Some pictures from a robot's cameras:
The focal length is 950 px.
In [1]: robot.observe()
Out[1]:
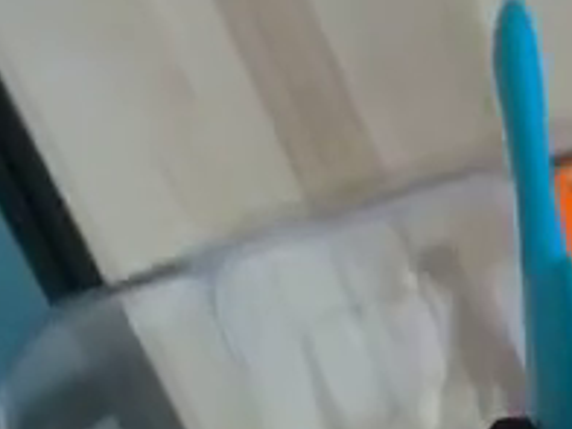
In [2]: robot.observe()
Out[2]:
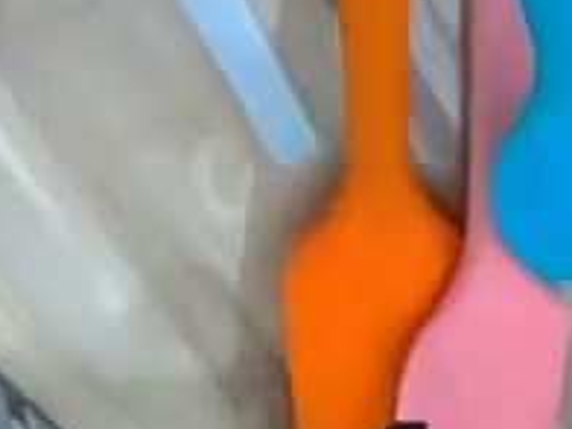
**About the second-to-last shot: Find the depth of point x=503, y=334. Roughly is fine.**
Approx. 29 cm

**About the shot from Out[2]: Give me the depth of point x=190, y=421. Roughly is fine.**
Approx. 21 cm

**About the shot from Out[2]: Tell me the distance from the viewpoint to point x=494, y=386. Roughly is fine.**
Approx. 19 cm

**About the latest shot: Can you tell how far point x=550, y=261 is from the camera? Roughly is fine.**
Approx. 17 cm

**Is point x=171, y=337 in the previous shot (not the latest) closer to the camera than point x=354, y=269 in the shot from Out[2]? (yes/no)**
No

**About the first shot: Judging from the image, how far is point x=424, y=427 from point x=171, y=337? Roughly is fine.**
Approx. 9 cm

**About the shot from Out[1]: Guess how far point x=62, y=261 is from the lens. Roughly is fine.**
Approx. 32 cm

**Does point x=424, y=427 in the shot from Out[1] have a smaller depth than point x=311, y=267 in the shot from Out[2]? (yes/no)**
No

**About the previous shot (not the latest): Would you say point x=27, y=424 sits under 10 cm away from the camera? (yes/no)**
No

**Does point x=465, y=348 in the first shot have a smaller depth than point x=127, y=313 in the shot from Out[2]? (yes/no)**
No

